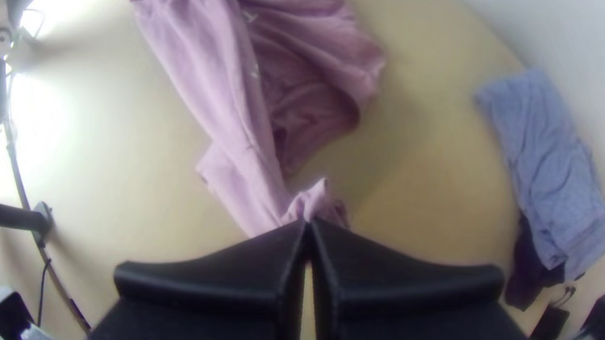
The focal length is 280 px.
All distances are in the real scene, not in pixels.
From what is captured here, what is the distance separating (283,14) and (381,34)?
13.7 cm

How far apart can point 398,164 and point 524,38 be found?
529 millimetres

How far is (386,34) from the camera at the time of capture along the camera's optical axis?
339mm

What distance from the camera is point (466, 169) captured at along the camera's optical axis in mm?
302

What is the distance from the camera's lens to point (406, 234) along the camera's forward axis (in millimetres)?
281

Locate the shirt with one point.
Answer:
[247, 154]

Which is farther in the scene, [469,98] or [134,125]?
[469,98]

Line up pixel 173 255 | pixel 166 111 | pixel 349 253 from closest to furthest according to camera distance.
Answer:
pixel 349 253
pixel 173 255
pixel 166 111

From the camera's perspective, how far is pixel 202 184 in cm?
27.9

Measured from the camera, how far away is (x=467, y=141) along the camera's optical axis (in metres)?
0.31

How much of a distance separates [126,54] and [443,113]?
0.44 metres

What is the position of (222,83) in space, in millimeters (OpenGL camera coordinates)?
(-71, 75, -228)

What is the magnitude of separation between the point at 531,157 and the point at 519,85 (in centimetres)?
10.6

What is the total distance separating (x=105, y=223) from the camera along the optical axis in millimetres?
261

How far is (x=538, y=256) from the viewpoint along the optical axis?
235mm

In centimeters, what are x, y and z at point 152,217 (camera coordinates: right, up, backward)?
(-16.3, -5.3, -26.8)

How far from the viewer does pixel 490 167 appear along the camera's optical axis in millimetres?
305

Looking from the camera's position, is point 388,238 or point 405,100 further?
point 405,100
